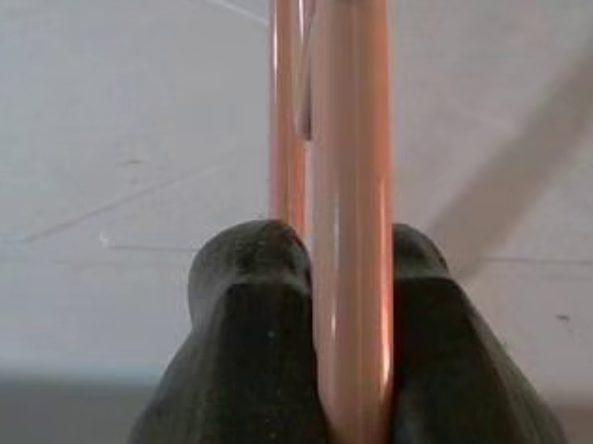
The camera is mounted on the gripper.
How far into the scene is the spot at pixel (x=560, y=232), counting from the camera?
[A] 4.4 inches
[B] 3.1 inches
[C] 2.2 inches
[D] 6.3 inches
D
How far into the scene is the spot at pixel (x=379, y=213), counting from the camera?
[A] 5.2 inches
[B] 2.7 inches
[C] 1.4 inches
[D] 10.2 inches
B
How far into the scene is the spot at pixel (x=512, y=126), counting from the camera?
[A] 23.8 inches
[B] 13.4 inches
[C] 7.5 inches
C
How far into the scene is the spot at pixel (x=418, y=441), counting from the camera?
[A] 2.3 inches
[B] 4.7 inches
A
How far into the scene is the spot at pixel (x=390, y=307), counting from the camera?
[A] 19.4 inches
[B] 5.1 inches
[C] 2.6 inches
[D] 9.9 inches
C
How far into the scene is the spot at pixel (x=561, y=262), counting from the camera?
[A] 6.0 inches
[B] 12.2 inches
A
